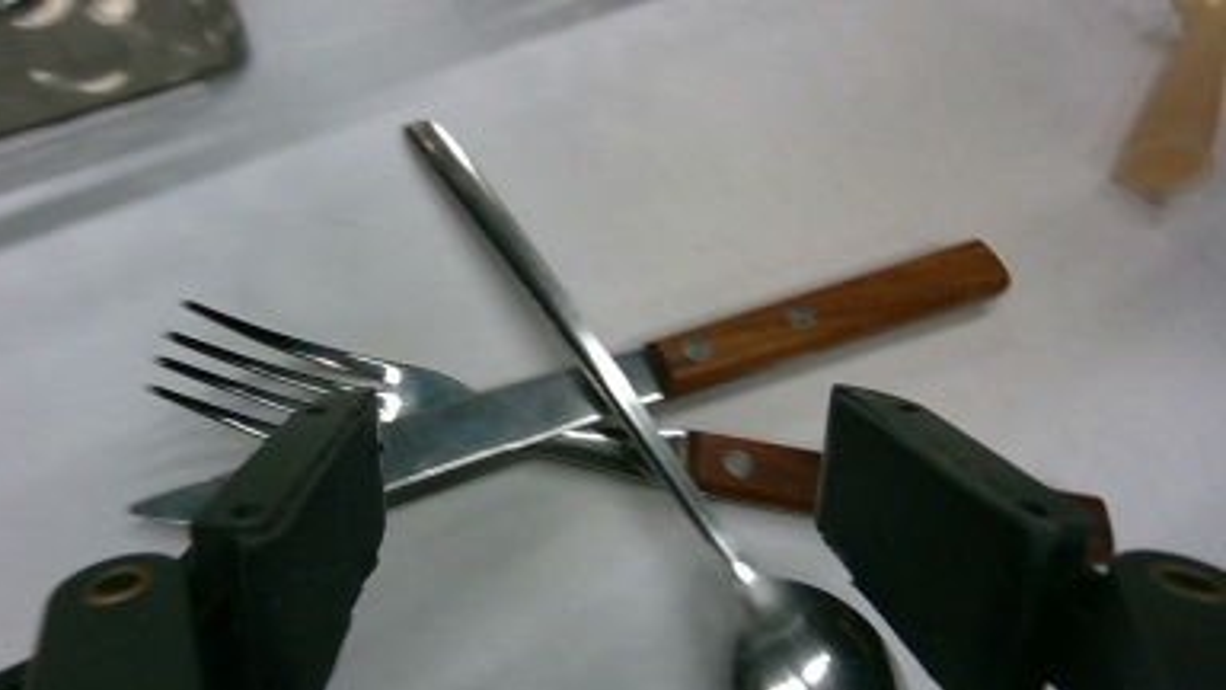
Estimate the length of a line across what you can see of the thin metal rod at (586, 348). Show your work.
Actual size ~ 13.1 cm
Opposite edges: (421, 123), (756, 579)
Apparent size = sqrt((756 - 421)**2 + (579 - 123)**2) = 566 px
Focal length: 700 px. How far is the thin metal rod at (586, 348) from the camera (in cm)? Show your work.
Distance = focal length * actual size / apparent size = 700 * 13.1 / 566 = 16.2 cm
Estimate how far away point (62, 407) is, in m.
0.139
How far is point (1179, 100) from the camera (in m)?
0.198
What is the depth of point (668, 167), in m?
0.182
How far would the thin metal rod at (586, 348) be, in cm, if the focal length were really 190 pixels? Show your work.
Distance = focal length * actual size / apparent size = 190 * 13.1 / 566 = 4.4 cm
